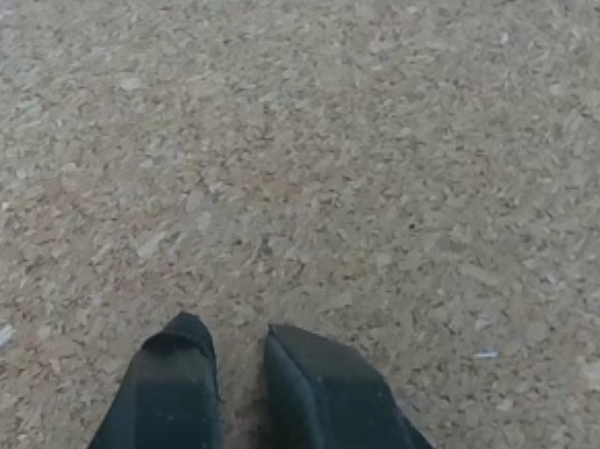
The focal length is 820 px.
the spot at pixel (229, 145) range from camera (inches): 5
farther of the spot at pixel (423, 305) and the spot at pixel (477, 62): spot at pixel (477, 62)
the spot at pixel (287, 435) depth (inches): 3
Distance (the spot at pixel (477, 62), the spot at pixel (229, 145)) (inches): 2
